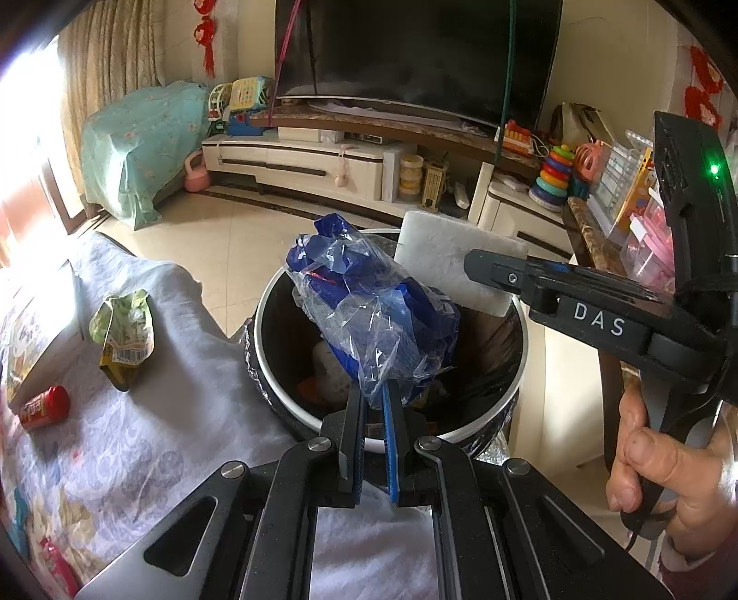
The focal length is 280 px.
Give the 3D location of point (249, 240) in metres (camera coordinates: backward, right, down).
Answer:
(-1.037, -0.466, -0.292)

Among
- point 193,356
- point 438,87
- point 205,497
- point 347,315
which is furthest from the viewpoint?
point 438,87

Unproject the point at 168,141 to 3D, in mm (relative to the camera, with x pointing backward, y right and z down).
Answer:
(-985, -1017, -882)

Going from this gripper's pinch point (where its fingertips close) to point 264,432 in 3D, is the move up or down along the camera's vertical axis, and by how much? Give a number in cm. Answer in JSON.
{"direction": "down", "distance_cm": 4.1}

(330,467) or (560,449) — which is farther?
(560,449)

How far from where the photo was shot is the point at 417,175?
0.887m

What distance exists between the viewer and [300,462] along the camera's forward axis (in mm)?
68

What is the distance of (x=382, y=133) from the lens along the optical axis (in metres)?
0.779

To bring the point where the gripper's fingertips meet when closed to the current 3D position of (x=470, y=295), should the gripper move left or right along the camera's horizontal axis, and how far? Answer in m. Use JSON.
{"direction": "right", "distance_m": 0.065}

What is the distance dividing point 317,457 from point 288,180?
1216mm

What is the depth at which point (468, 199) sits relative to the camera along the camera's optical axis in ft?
3.249

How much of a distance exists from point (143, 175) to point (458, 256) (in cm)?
154.1

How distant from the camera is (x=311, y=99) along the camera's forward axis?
0.979 m

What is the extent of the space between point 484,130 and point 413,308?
1.004m

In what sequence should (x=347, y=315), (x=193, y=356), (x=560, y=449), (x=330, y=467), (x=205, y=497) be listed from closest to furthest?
(x=205, y=497) < (x=330, y=467) < (x=347, y=315) < (x=193, y=356) < (x=560, y=449)

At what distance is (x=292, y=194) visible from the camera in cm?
117.3

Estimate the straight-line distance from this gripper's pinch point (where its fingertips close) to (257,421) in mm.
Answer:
88

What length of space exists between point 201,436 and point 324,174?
3.402 ft

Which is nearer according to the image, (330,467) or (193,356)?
(330,467)

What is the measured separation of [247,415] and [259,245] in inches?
38.05

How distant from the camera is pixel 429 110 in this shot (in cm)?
80.0

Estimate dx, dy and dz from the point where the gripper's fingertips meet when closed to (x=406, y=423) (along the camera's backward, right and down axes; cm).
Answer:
(4.1, 1.3, 0.2)

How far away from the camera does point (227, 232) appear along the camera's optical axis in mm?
1074

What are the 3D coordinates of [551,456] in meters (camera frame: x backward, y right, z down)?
(-0.486, 0.419, 0.323)

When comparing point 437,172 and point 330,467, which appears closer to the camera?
point 330,467

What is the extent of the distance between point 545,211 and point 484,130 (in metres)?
0.354

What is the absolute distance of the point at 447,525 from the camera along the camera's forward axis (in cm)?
4.6
